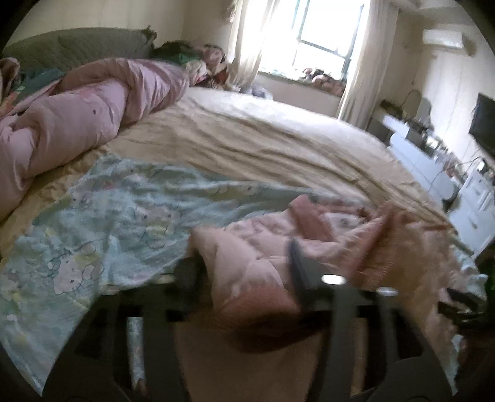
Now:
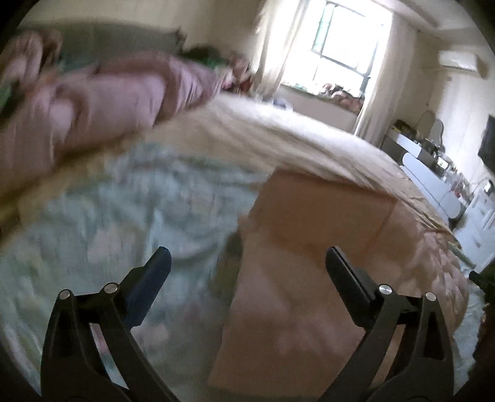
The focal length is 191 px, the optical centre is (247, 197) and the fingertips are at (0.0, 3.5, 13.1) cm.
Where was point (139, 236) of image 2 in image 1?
[96, 263]
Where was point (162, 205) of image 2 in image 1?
[117, 227]
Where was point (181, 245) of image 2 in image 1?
[135, 269]
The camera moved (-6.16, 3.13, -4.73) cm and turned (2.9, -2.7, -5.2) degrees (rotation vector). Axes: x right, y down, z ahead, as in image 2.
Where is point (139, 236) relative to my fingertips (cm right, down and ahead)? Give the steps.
Same point in image 1: (96, 263)
Lens distortion: too large to triangulate
Estimated depth ~ 27.0 cm
Right of the camera ~ -17.4 cm
Down from the camera ~ 6.3 cm
Offset = (right, down, depth) - fingertips = (-17.4, 6.3, 27.0) - (0.0, 3.5, 13.1) = (-17.4, 2.8, 13.9) cm
Between the fingers? no
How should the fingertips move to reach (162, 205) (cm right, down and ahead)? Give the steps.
Same point in image 1: (117, 227)
Lens distortion: too large to triangulate
Estimated depth ~ 33.7 cm
Right of the camera ~ -16.1 cm
Down from the camera ~ 1.6 cm
Offset = (right, down, depth) - fingertips = (-16.1, 1.6, 33.7) - (0.0, 3.5, 13.1) = (-16.1, -1.9, 20.6) cm
Between the fingers? no
